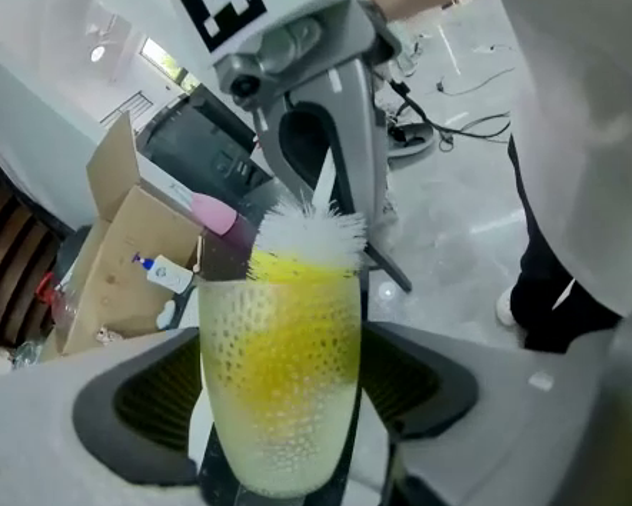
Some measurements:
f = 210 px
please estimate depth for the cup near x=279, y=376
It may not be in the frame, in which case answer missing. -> about 9.0 cm
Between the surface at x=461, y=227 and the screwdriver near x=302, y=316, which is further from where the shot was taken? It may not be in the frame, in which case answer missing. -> missing
